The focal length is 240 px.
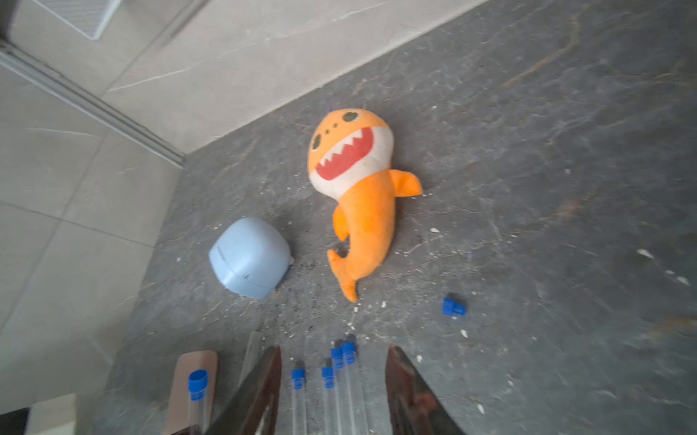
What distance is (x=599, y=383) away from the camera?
0.609 ft

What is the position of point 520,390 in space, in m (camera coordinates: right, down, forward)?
(0.157, 0.136, 0.205)

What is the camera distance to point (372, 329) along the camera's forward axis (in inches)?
11.26

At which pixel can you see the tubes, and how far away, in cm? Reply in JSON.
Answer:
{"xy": [339, 395], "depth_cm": 27.7}

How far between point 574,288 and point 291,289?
31.9cm

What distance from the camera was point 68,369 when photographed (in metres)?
0.536

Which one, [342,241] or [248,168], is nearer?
[342,241]

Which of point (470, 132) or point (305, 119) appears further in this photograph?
point (305, 119)

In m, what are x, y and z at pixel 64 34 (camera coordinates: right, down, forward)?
(-0.549, -0.347, 0.493)

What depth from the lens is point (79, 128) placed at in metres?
0.624

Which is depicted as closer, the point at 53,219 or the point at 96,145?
the point at 53,219

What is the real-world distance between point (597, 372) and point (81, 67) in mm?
960

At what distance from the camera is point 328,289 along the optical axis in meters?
0.335

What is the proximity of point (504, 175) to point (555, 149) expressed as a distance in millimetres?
51

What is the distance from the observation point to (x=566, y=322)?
8.12 inches

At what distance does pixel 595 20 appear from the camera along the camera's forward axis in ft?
0.932

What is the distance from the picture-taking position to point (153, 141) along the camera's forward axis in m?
0.738

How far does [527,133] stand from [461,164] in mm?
73
